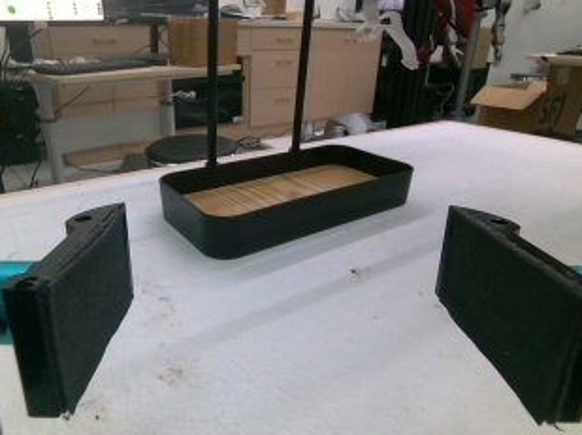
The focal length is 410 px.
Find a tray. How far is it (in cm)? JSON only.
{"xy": [249, 221], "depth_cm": 25.8}
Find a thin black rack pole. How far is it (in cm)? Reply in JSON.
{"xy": [304, 46], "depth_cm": 35.1}
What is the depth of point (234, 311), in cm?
21.5
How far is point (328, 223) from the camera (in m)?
0.302
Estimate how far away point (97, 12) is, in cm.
160.3
